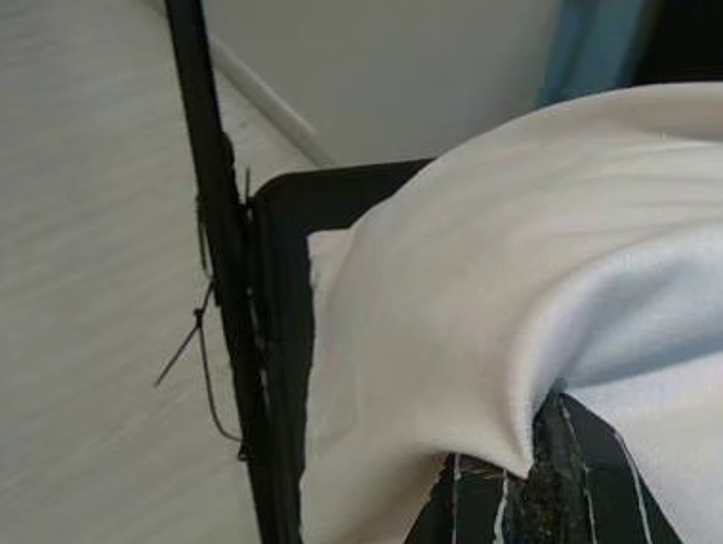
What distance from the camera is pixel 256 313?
534 mm

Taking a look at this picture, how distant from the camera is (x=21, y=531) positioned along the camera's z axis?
836mm

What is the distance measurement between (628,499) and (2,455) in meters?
0.926

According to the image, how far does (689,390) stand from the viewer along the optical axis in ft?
0.340

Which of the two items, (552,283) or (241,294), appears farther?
(241,294)

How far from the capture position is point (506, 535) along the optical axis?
7.7 cm

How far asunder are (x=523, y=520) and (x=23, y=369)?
38.01 inches

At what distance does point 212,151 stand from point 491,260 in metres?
0.369

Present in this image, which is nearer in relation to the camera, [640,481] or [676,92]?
[640,481]

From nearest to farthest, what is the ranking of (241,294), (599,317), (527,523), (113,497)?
(527,523) → (599,317) → (241,294) → (113,497)

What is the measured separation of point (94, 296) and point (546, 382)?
3.225 ft

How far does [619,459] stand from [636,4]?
701mm

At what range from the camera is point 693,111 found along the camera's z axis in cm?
17.5

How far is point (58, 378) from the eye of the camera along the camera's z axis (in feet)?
3.080

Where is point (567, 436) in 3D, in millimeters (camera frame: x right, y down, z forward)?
(23, 19, 86)

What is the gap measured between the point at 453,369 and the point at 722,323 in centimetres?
3.9

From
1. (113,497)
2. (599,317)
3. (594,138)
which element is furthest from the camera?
(113,497)

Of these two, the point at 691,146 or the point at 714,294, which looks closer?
the point at 714,294

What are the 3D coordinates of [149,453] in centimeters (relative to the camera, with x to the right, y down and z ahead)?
(-23.6, 20.5, 89.0)

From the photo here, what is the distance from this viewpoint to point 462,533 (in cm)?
7.7

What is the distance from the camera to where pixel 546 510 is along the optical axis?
3.08 inches

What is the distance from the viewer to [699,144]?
0.533 feet

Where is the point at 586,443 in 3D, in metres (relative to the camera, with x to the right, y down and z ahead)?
(0.025, 0.019, 0.084)
